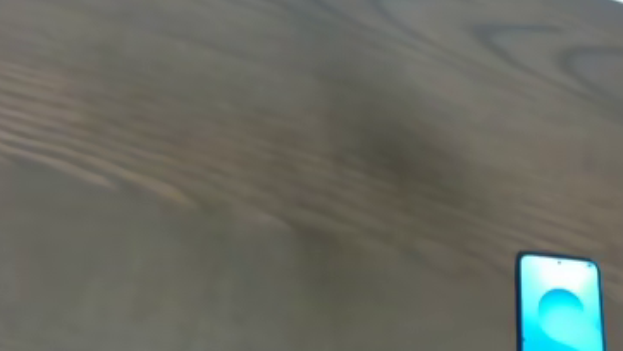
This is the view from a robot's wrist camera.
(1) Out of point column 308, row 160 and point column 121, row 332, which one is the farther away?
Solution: point column 308, row 160
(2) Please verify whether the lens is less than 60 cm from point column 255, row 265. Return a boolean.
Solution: True
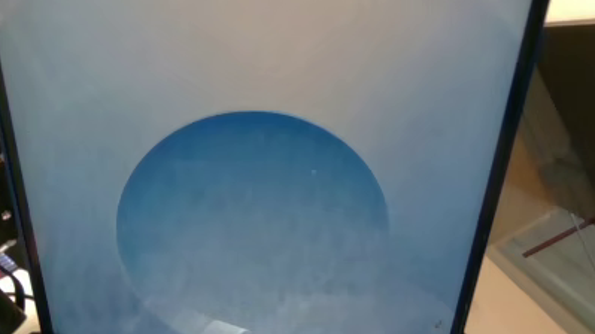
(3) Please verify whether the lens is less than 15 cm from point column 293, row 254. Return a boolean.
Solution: True
